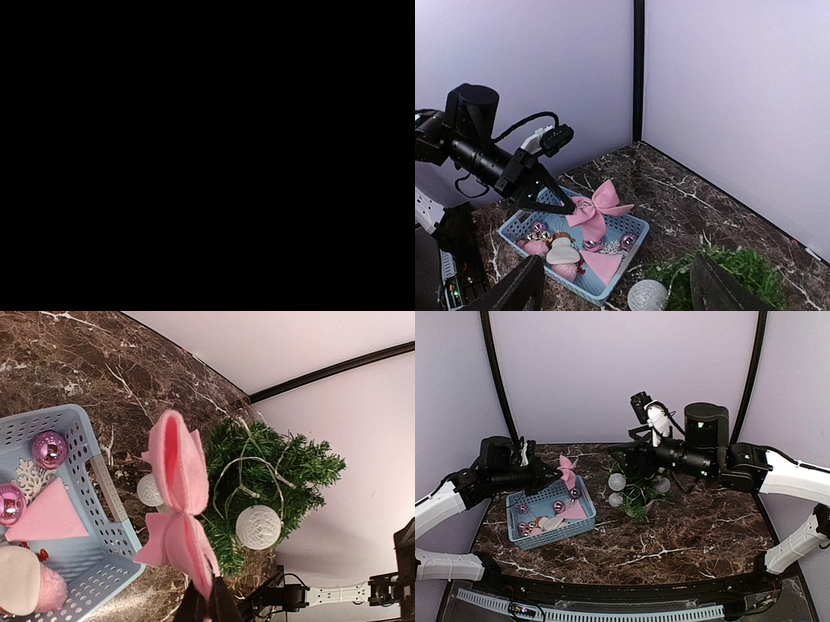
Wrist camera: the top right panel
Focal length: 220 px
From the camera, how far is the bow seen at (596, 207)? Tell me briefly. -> Roughly 32.1 centimetres from the viewpoint.
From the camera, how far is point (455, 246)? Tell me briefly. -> Roughly 38.7 centimetres from the viewpoint.
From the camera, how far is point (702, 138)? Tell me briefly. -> Roughly 70.4 centimetres from the viewpoint.
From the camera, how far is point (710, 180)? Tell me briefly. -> Roughly 73.0 centimetres from the viewpoint.
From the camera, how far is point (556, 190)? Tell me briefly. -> Roughly 29.8 centimetres from the viewpoint.
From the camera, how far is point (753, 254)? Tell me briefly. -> Roughly 18.4 centimetres from the viewpoint.
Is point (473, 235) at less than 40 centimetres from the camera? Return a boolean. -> False
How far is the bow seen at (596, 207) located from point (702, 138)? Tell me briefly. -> Just about 51.4 centimetres.
